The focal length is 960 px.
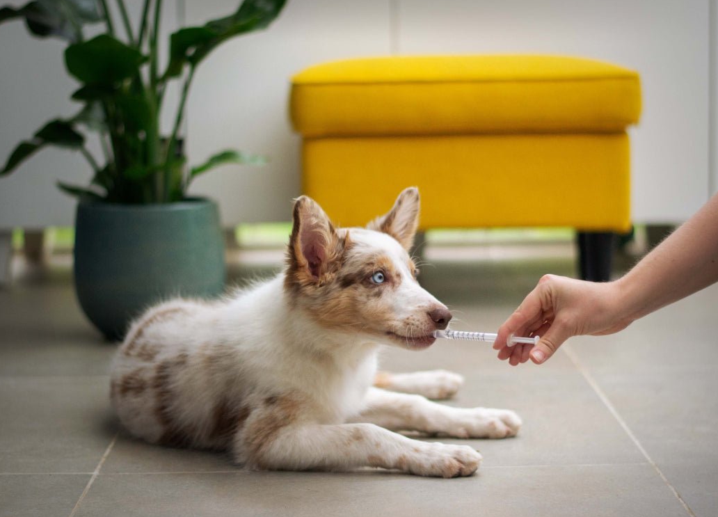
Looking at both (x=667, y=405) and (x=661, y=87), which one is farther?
(x=661, y=87)

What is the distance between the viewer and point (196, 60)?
9.67 feet

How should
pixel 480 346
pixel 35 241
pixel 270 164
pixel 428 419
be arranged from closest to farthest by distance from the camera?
pixel 428 419 < pixel 480 346 < pixel 270 164 < pixel 35 241

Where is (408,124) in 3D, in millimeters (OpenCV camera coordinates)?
(171, -462, 3326)

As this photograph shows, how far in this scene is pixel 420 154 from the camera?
338cm

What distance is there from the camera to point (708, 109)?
3.97 metres

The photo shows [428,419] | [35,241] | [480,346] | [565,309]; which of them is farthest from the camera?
[35,241]

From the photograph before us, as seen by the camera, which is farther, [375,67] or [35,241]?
[35,241]

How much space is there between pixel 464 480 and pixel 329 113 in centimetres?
173

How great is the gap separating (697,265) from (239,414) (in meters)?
0.96

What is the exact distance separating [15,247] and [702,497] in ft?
12.5

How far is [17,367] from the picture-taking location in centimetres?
276

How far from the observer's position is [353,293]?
1.90 meters

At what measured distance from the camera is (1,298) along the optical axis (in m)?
3.70

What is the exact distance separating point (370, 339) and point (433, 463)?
27 cm

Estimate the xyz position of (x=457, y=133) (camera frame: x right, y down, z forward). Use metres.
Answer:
(0.35, -0.44, 3.39)

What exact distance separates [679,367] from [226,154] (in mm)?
1507

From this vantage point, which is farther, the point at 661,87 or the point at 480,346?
the point at 661,87

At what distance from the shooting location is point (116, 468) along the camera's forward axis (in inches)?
77.4

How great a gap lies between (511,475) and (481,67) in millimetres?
1839

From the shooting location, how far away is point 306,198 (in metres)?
1.86

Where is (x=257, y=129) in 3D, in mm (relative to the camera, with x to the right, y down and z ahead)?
(-416, -525, 3937)

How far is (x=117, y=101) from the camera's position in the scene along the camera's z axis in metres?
2.84
